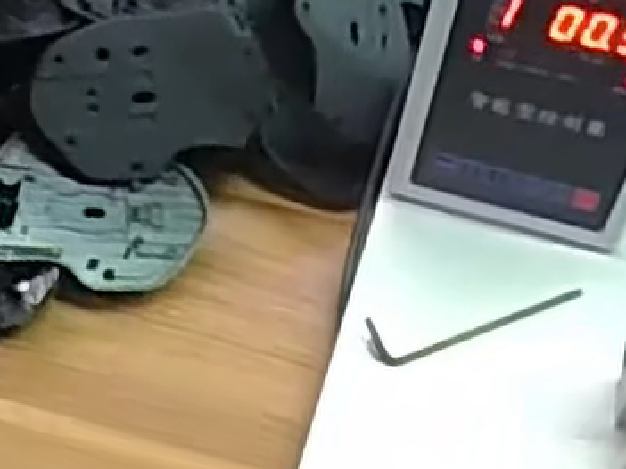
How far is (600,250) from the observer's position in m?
0.590

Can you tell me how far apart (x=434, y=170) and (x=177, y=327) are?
140 millimetres

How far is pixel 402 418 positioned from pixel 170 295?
0.431ft

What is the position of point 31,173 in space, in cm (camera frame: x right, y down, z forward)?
(-13.2, -2.9, 55.3)

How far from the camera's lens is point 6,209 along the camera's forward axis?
0.537m

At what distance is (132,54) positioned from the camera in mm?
556

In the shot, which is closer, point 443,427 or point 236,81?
point 443,427

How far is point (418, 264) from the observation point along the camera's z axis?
604 mm

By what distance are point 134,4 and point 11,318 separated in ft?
0.536

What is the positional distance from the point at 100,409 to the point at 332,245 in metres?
0.149

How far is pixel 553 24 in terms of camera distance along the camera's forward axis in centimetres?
51.5

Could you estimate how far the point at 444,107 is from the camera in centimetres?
55.1

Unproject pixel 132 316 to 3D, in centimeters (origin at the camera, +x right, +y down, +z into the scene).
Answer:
(-8.3, 3.8, 55.4)

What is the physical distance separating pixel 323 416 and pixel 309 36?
0.202 m

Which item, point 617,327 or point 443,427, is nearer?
point 443,427

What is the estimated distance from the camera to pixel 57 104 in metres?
0.544

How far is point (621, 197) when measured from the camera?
22.34 inches

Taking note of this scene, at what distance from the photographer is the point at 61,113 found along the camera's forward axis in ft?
1.786

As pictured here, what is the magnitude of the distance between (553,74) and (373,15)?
13.5 centimetres

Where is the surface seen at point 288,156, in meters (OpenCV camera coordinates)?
(-0.013, -0.040, 0.622)
